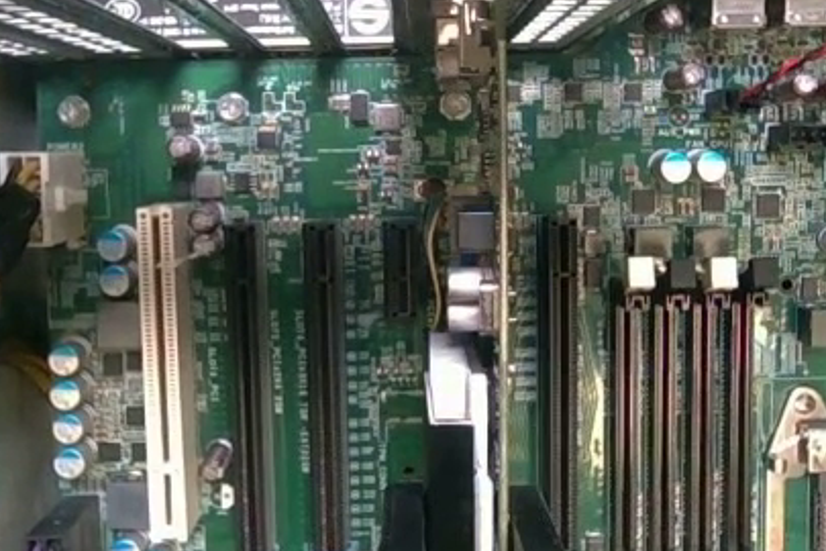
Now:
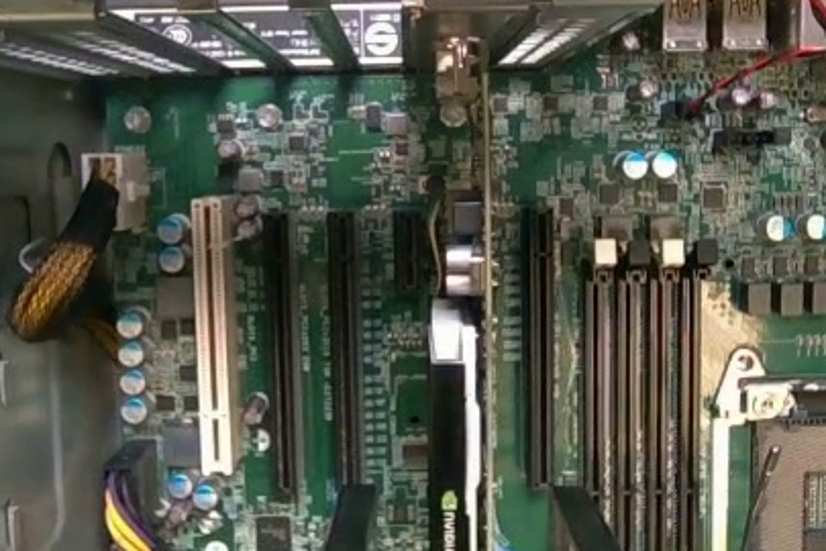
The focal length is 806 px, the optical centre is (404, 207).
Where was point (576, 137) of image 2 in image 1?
[603, 133]
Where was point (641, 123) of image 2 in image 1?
[681, 116]
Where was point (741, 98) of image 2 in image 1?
[806, 86]
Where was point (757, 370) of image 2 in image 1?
[820, 412]
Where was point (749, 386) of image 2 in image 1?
[810, 432]
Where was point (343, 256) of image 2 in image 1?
[322, 275]
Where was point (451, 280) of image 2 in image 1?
[455, 311]
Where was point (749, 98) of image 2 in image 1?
[816, 86]
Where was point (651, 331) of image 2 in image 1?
[694, 367]
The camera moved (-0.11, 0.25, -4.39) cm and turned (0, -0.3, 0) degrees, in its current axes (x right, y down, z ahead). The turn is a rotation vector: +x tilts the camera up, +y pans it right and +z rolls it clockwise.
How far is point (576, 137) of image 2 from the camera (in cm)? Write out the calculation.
Match in image 1: (603, 133)
Lens distortion: small
Corrected for the turn = (603, 133) rotated by (0, 0.3, 0) degrees = (607, 133)
Shift in x = 607 - 576 = 31 px
Pixels from centre = 607 - 404 = 203 px
Depth = (focal length · move right - pixels from centre · move ahead) / shift = (806 · (-0.11) - 203 · (-4.39)) / 31 = (-88.66 - (-891.17)) / 31 = 802.51 / 31 = 25.9 cm
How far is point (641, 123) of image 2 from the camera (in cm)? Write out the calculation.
Match in image 1: (681, 116)
Lens distortion: small
Corrected for the turn = (681, 116) rotated by (0, 0.3, 0) degrees = (686, 116)
Shift in x = 686 - 641 = 45 px
Pixels from centre = 686 - 404 = 282 px
Depth = (focal length · move right - pixels from centre · move ahead) / shift = (806 · (-0.11) - 282 · (-4.39)) / 45 = (-88.66 - (-1237.98)) / 45 = 1149.32 / 45 = 25.5 cm
